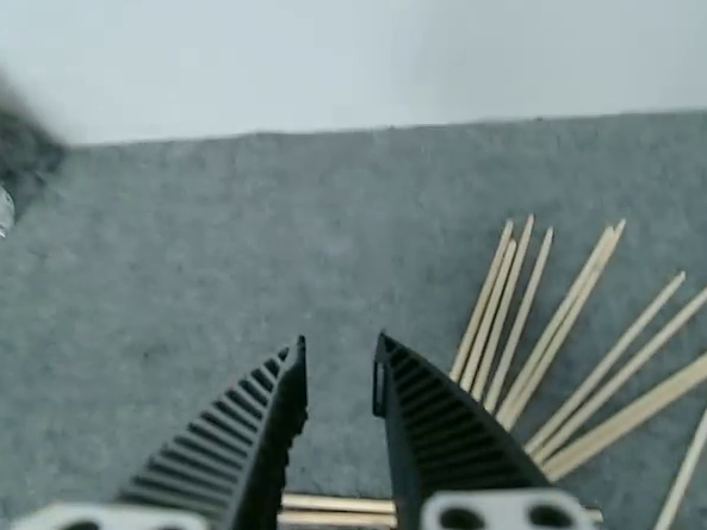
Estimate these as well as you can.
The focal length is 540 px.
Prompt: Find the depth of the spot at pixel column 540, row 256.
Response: 38.7 cm

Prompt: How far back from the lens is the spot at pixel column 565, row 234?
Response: 39.5 cm

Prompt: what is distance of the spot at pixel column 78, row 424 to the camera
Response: 35.6 cm

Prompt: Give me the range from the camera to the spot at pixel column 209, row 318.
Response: 38.3 cm

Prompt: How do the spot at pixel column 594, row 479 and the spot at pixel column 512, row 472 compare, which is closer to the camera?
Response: the spot at pixel column 512, row 472

